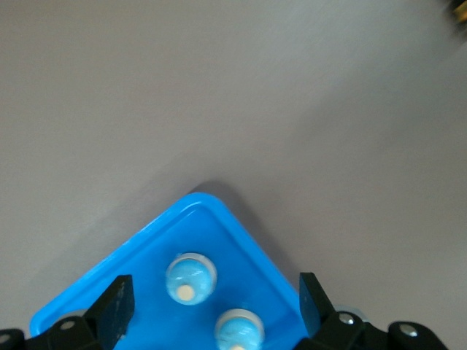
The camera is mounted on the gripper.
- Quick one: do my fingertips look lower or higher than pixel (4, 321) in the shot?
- higher
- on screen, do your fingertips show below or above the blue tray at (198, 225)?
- below
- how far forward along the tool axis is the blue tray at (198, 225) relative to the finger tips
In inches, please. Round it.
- 8 in
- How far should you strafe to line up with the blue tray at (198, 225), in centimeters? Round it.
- 3 cm to the left
